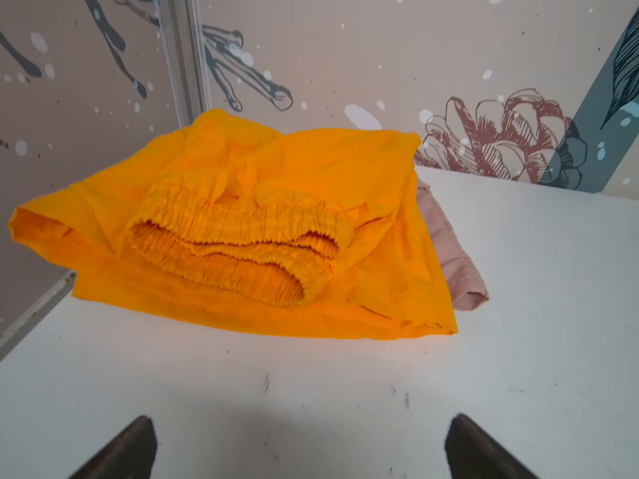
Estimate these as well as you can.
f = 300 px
Need depth of the orange cloth located at (246,229) from the camera. Roughly is fine. Answer: Estimated at 22 centimeters.
Length of the orange cloth located at (246,229) (longest side)? Roughly is fine. Answer: 30 centimeters, roughly.
